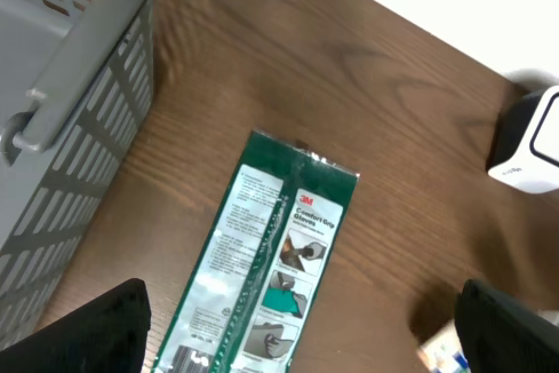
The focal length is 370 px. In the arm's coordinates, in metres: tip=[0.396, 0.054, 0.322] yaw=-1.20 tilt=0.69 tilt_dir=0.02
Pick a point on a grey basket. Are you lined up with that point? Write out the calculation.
Grey basket: at (44, 22)
Where the gripper would land if it went straight down: (219, 252)
Offset right in the image: about -0.187 m
Offset up in the image: about 0.229 m
Image right, in the arm's axes = (cos(yaw), sin(yaw)) = (cos(-1.20), sin(-1.20)) = (0.362, -0.932)
Image up, in the arm's axes = (-sin(yaw), cos(yaw)) = (0.932, 0.362)
Move = offset right * image right + offset up * image up = -0.187 * (0.362, -0.932) + 0.229 * (0.932, 0.362) = (0.146, 0.257) m
Target = tip + move = (0.396, 0.054) + (0.146, 0.257) = (0.542, 0.311) m
Distance to move = sqrt(0.146^2 + 0.257^2) = 0.296 m
Lined up (within 0.02 m)? 0.296 >= 0.02, so no
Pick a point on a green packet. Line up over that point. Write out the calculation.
Green packet: at (249, 294)
Where the gripper would land if it went straight down: (219, 252)
Offset right in the image: about 0.034 m
Offset up in the image: about -0.043 m
Image right, in the arm's axes = (cos(yaw), sin(yaw)) = (cos(-1.20), sin(-1.20)) = (0.362, -0.932)
Image up, in the arm's axes = (-sin(yaw), cos(yaw)) = (0.932, 0.362)
Move = offset right * image right + offset up * image up = 0.034 * (0.362, -0.932) + (-0.043) * (0.932, 0.362) = (-0.028, -0.047) m
Target = tip + move = (0.396, 0.054) + (-0.028, -0.047) = (0.368, 0.007) m
Distance to move = sqrt((-0.028)^2 + (-0.047)^2) = 0.055 m
Lined up before the move (within 0.02 m)? 0.055 >= 0.02, so no
